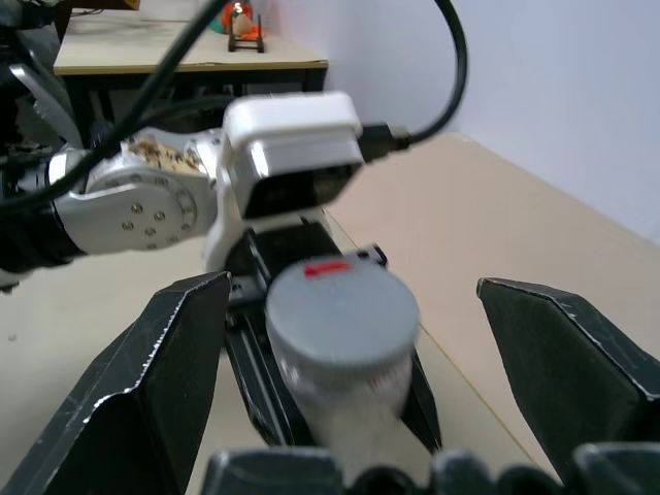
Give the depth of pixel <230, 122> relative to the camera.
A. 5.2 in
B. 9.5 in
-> A
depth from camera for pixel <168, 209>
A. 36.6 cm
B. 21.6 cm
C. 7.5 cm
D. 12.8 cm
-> B
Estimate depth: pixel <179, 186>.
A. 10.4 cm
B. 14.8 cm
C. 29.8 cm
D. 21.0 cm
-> D
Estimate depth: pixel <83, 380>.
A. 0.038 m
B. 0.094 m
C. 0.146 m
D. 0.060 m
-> D
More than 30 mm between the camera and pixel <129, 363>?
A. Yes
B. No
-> A
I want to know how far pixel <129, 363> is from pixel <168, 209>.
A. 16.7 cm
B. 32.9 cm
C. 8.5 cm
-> A
